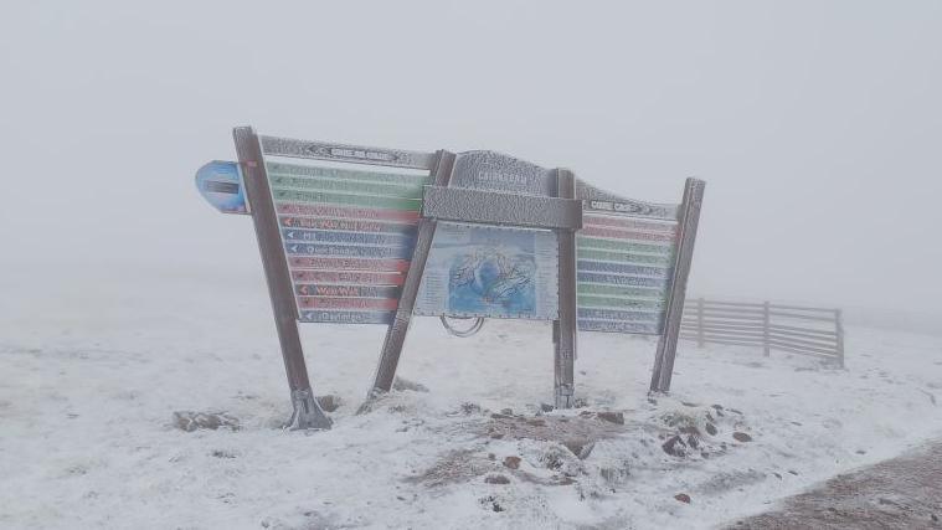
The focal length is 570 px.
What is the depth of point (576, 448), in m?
5.066
